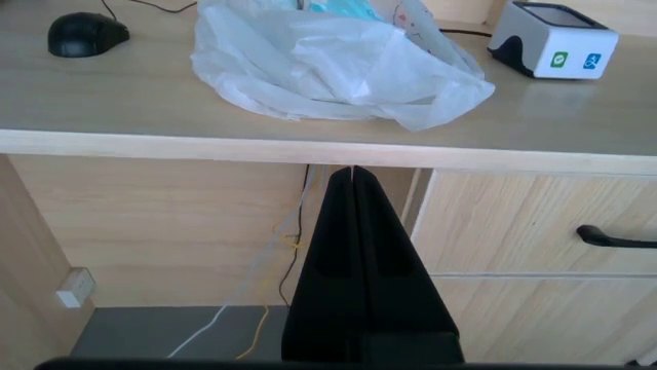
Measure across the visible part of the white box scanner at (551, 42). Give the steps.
Physical size: about 13.7 cm
Opposite edges: (499, 21), (605, 65)
Size in the image = sqrt((605 - 499)^2 + (65 - 21)^2) = 115 px
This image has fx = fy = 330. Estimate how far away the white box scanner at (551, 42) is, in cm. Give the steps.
Depth = focal length * physical size / size in the image = 330 * 13.7 / 115 = 39.3 cm
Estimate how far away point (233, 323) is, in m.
1.072
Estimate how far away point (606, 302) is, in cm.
39.5
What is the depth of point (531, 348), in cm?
45.9
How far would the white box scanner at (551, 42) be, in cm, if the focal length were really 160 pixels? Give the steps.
Depth = focal length * physical size / size in the image = 160 * 13.7 / 115 = 19.1 cm
